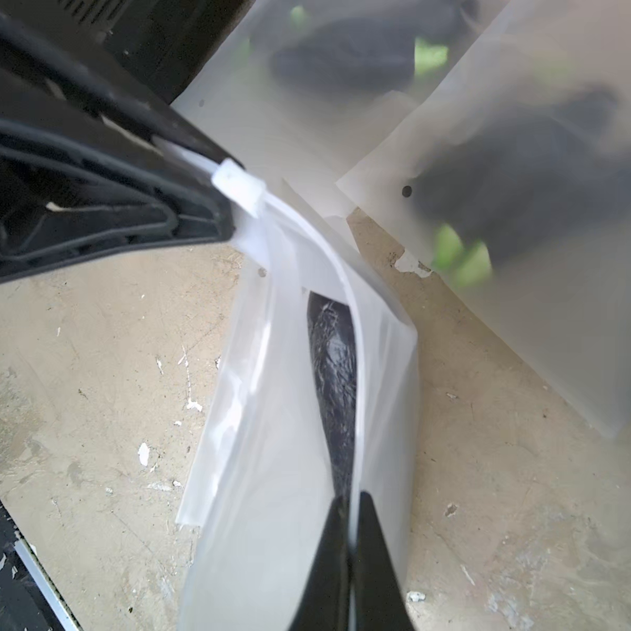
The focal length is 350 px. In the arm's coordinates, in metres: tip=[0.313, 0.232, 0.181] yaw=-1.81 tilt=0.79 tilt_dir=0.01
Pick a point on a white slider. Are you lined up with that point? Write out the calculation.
White slider: pixel (238, 185)
Spot straight below the gripper: (405, 462)
Error right in the image ≈ -0.022 m
Error up in the image ≈ 0.078 m
Image right, in the arm's axes = (cos(yaw), sin(yaw)) = (cos(-1.81), sin(-1.81)) = (-0.237, -0.972)
Image up, in the arm's axes = (-sin(yaw), cos(yaw)) = (0.972, -0.237)
Move = error right × image right + error up × image up = -0.022 × (-0.237, -0.972) + 0.078 × (0.972, -0.237) = (0.081, 0.003) m
Goal = tip + move = (0.313, 0.232) + (0.081, 0.003) = (0.394, 0.235) m
Length of the move = √(0.081² + 0.003²) = 0.081 m
Lined up (within 0.02 m)? 0.081 ≥ 0.02, so no
